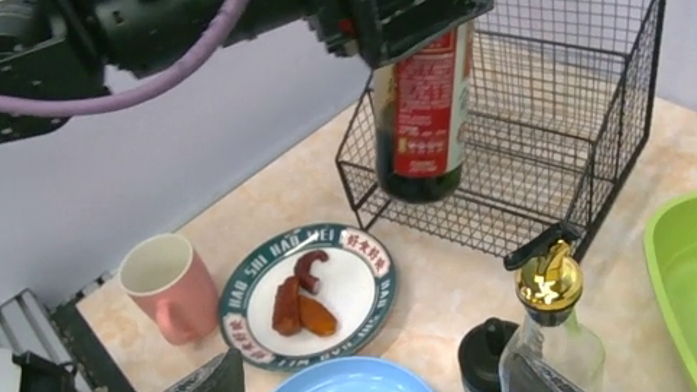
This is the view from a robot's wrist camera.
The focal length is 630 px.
[request] Given that the brown bottle won't move, must the gold pourer go left or right to reach it?
[reply] left
[request] Starting at the brown bottle in the picture, would you move down or up to reach the gold pourer?
[reply] down
